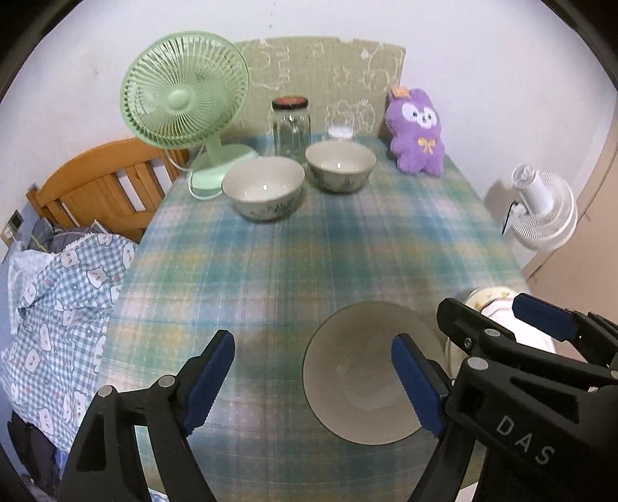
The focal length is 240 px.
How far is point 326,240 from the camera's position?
1.151 feet

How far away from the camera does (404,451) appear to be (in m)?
0.186

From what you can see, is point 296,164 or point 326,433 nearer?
point 326,433

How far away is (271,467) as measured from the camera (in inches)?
7.10

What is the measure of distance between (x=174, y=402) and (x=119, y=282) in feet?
2.514

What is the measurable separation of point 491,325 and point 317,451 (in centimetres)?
21.2

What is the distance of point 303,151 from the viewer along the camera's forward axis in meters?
0.447

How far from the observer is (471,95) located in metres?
0.394

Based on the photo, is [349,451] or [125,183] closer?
[349,451]

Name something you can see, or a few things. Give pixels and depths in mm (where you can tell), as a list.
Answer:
- checked tablecloth (270, 262): 328 mm
- purple plush toy (418, 132): 411 mm
- glass jar (291, 125)
- green fan (186, 97): 240 mm

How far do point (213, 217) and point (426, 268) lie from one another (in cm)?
35.8

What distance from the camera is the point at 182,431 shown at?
5.2 cm

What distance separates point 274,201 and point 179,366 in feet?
0.808

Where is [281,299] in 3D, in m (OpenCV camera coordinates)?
(-0.038, 0.037, 0.296)

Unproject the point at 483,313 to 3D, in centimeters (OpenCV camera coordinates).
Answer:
(20.4, 5.3, 22.6)

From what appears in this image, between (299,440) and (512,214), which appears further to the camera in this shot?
(512,214)

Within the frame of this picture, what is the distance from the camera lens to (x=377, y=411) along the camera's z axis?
0.162 meters

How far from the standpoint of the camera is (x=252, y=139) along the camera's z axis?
537 millimetres
